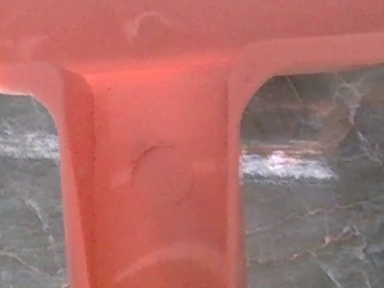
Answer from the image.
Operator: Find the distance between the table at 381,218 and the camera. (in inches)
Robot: 6.1 in
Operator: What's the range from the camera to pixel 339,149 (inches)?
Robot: 5.9 in
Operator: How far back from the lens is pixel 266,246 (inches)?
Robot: 6.4 in
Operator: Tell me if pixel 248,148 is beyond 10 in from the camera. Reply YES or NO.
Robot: NO
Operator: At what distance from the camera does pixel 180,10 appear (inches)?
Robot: 4.3 in
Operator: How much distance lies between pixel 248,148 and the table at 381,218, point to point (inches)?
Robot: 1.9 in
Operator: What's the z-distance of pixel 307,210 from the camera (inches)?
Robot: 6.2 in
